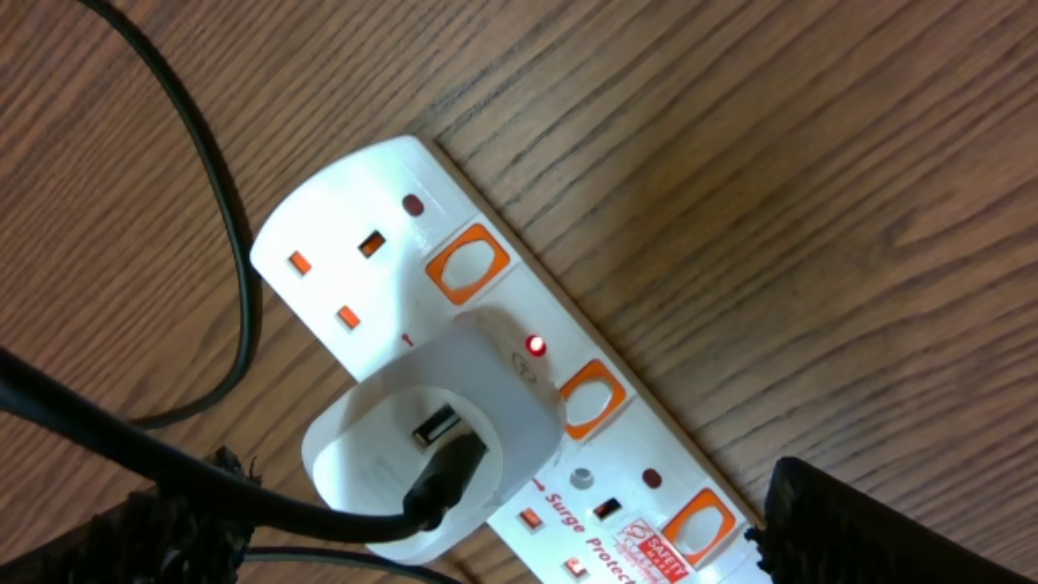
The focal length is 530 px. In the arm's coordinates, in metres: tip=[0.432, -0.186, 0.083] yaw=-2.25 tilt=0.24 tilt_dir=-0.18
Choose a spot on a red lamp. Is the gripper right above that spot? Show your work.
Red lamp: pixel (536, 344)
Spot straight below the gripper: (531, 399)
Error right in the image ≈ -0.001 m
Error up in the image ≈ 0.004 m
Image right, in the arm's axes = (cos(yaw), sin(yaw)) = (cos(-2.25), sin(-2.25)) = (-0.628, -0.778)
Image up, in the arm's axes = (-sin(yaw), cos(yaw)) = (0.778, -0.628)
Move = error right × image right + error up × image up = -0.001 × (-0.628, -0.778) + 0.004 × (0.778, -0.628) = (0.004, -0.002) m
Target = tip + move = (0.432, -0.186) + (0.004, -0.002) = (0.436, -0.188) m
Distance to move = √(0.004² + (-0.002)²) = 0.004 m
Lined up (within 0.02 m)? 0.004 < 0.02, so yes
